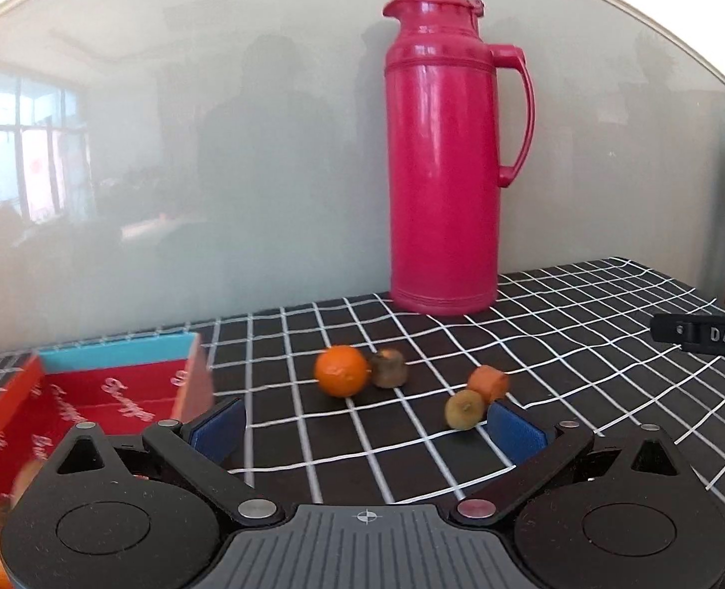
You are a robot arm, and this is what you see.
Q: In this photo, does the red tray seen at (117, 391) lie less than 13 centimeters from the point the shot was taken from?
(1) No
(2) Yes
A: (1)
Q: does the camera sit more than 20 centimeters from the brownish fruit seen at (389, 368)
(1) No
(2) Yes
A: (2)
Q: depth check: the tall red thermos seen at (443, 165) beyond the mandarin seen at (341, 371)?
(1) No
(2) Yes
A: (2)
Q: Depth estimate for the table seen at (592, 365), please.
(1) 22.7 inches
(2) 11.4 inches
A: (2)
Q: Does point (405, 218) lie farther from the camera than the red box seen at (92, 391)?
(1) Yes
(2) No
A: (1)
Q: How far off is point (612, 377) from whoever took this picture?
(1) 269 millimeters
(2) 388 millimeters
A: (1)
